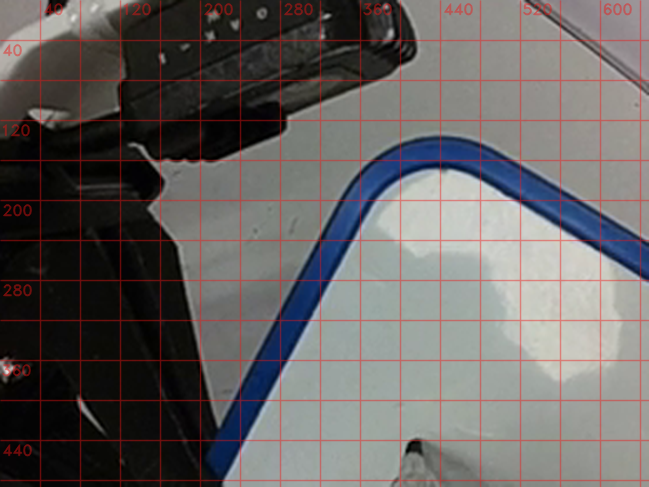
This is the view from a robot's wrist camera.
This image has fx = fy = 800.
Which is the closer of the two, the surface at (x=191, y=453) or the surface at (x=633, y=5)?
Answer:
The surface at (x=191, y=453).
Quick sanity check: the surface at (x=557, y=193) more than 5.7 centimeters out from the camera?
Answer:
Yes.
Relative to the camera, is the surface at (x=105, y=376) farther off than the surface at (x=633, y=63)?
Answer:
No.
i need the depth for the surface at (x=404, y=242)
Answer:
13.6 centimeters.
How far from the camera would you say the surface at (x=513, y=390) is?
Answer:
13.1 centimeters.
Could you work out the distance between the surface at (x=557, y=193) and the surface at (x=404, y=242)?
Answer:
2.7 centimeters.
